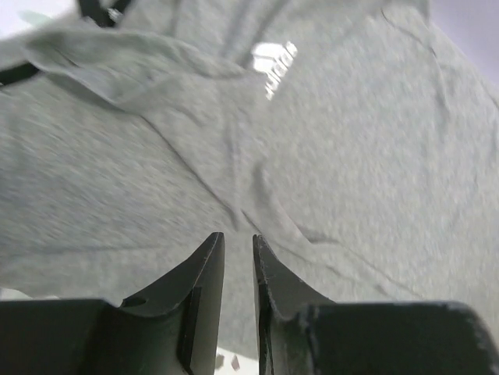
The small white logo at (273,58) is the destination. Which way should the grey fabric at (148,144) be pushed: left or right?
right
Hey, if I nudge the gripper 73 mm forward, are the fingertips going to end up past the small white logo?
No
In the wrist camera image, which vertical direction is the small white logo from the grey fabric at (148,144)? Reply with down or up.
up
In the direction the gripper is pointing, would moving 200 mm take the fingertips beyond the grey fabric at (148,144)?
Yes
